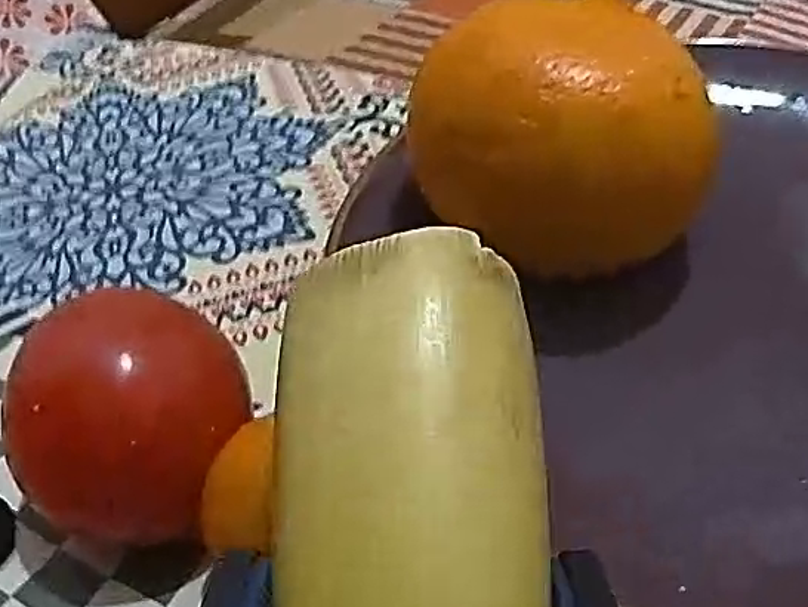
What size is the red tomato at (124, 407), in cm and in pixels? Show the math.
Real size ≈ 4.8 cm
Edges: (71, 540), (169, 299)
Size in pixels = sqrt((169 - 71)^2 + (540 - 299)^2) = 260 px
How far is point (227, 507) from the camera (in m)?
0.146
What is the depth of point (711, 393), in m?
0.176
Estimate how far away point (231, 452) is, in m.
0.150
